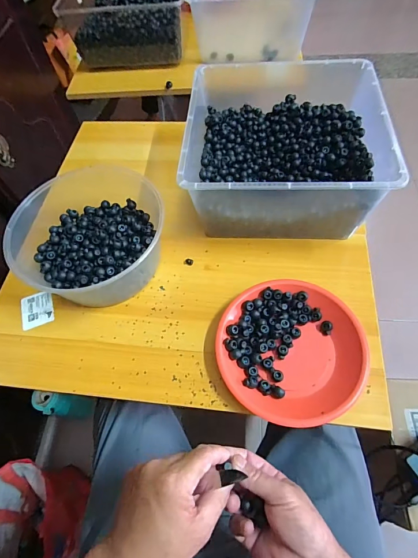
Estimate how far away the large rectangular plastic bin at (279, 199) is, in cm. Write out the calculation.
Opposite edges: (177, 172), (409, 173)
Actual span ~ 39.6 cm
Span in pixels = sqrt((409 - 177)**2 + (173 - 172)**2) = 232 px
Focal length ~ 320 px
Depth = focal length * actual span / span in pixels = 320 * 39.6 / 232 = 54.6 cm
